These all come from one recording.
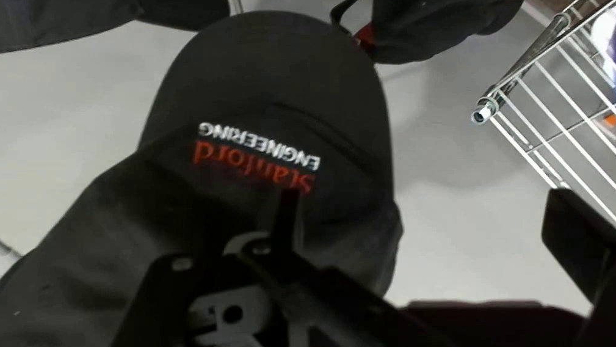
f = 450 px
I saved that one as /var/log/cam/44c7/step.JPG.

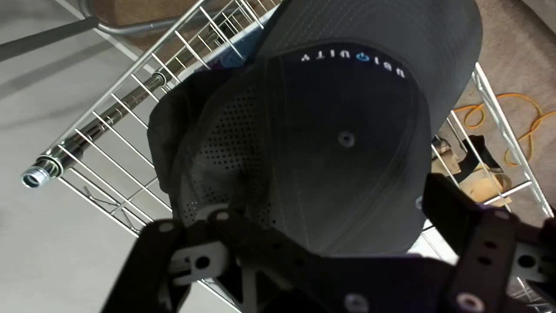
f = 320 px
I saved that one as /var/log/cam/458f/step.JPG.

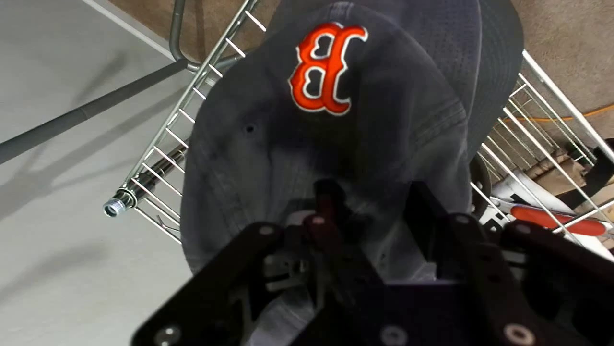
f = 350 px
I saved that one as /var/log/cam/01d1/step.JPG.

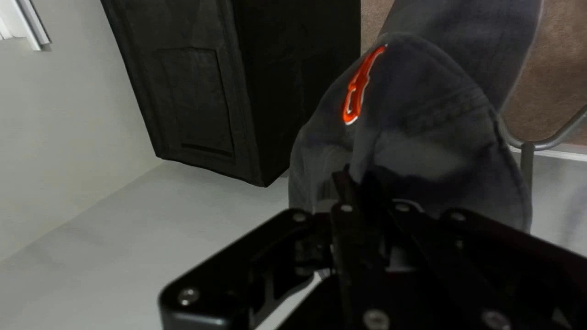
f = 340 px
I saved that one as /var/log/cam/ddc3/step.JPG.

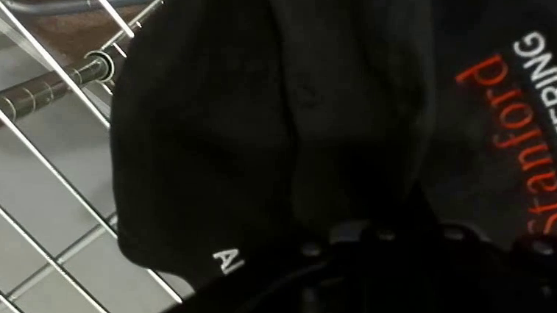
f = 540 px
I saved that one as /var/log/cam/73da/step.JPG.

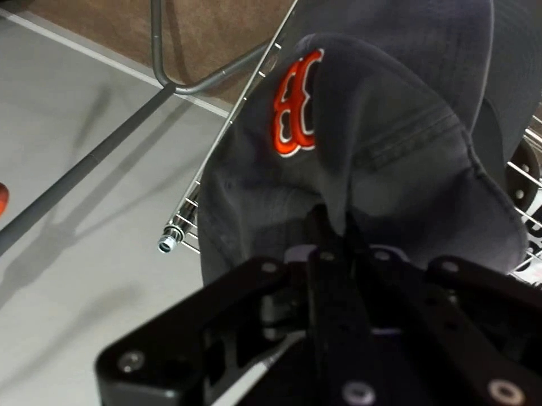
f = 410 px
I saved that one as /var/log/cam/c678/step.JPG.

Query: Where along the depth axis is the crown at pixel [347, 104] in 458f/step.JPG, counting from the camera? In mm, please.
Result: Somewhere near 188 mm.
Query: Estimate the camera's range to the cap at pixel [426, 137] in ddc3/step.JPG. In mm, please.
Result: About 154 mm from the camera.
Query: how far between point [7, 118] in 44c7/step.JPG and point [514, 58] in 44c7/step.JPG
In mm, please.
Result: The distance is about 1145 mm.
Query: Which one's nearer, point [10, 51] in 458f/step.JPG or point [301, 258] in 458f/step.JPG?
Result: Point [301, 258] in 458f/step.JPG is closer.
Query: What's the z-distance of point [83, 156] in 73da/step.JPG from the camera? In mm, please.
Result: Roughly 1001 mm.
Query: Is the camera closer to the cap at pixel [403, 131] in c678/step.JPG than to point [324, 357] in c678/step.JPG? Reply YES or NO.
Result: NO.
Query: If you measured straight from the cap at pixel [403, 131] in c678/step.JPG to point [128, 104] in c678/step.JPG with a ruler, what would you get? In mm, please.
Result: Looks like 1279 mm.
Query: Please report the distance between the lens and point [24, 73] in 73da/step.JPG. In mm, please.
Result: I'd say 1060 mm.
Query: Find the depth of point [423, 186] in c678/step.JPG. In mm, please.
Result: I'd estimate 150 mm.
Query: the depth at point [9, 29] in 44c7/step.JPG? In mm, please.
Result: That's 319 mm.
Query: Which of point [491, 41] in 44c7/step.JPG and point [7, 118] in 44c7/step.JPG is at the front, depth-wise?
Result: The closer one is point [7, 118] in 44c7/step.JPG.
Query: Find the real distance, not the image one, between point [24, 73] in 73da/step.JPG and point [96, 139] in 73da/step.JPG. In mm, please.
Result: About 184 mm, straight-line.
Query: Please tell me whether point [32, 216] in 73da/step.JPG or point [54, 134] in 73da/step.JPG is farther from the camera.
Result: That's point [54, 134] in 73da/step.JPG.
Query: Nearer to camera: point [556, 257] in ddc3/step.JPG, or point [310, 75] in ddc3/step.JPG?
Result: Point [556, 257] in ddc3/step.JPG is nearer the lens.
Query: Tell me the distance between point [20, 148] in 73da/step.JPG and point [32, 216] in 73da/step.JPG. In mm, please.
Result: Close to 157 mm.
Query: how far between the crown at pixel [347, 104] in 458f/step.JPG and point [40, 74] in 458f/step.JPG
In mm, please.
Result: I get 964 mm.
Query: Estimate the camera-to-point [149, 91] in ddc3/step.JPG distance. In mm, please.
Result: I'd estimate 1080 mm.
